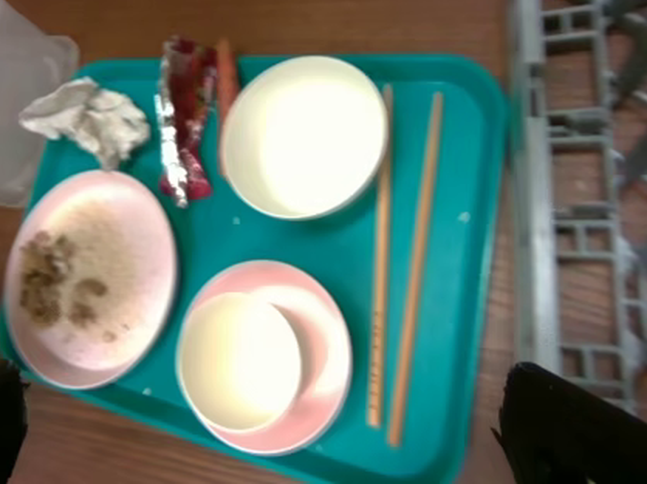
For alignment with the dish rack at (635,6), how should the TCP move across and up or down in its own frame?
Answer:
238 millimeters to the right, then 54 millimeters up
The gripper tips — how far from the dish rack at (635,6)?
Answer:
~366 millimeters
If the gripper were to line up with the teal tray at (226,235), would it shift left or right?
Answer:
left
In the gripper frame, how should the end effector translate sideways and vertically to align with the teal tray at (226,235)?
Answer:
30 millimeters to the left, then 121 millimeters down
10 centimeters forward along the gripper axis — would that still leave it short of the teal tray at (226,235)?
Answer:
yep
